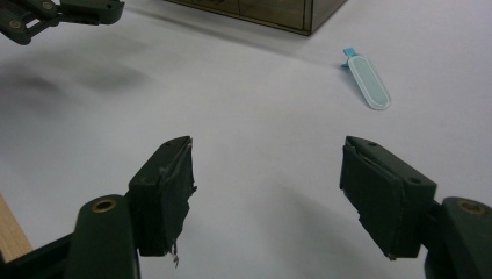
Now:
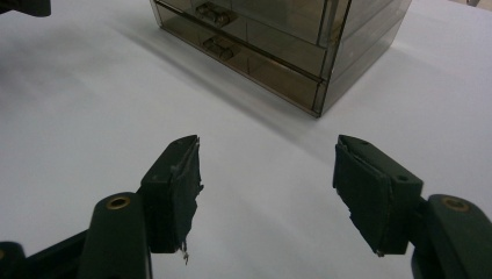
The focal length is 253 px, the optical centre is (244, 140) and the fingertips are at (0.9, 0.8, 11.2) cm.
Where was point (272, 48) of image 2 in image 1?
out of view
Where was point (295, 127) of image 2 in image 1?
[289, 46]
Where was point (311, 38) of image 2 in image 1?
out of view
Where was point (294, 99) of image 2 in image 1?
[283, 25]
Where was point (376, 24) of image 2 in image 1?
out of view
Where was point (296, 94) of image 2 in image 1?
[285, 20]
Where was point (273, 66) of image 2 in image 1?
[263, 3]
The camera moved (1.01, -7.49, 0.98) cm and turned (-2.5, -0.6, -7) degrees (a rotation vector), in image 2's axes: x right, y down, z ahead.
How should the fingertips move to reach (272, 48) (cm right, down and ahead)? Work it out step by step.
Same point in image 1: out of view, so can't triangulate
Depth ≈ 19.3 cm
Right of the camera = (x − centre x) × depth ÷ focal length = (272 − 244) × 19.3 ÷ 253 = 2.1 cm
Down from the camera = (y − centre y) × depth ÷ focal length = (48 − 140) × 19.3 ÷ 253 = -7.0 cm
From the fingertips = (right, down, depth) − fingertips = (2.1, -7.0, 19.3) − (0.9, 0.8, 11.2) = (1.2, -7.8, 8.1) cm
Would closing now pinch that exact spot? no
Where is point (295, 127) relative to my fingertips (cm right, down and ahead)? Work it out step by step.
Same point in image 1: (289, 46)
Lens distortion: small
Without the rotation = (289, 46) rotated by (2.5, 0.6, 7) degrees = (305, 40)
Disparity in y = 40 − 127 = -87 px
Pixels from centre = 40 − 140 = -100 px
Depth = (focal length × move down − pixels from centre × move ahead) ÷ disparity = (253 × (-7.49) − (-100) × 0.98) ÷ (-87) = (-1894.97 − (-98)) ÷ (-87) = -1796.97 ÷ (-87) = 20.7 cm
Right of the camera = (x − centre x) × depth ÷ focal length = (295 − 244) × 20.7 ÷ 253 = 4.2 cm
Down from the camera = (y − centre y) × depth ÷ focal length = (127 − 140) × 20.7 ÷ 253 = -1.1 cm
From the fingertips = (right, down, depth) − fingertips = (4.2, -1.1, 20.7) − (0.9, 0.8, 11.2) = (3.3, -1.9, 9.5) cm
Would closing now pinch that exact spot? no
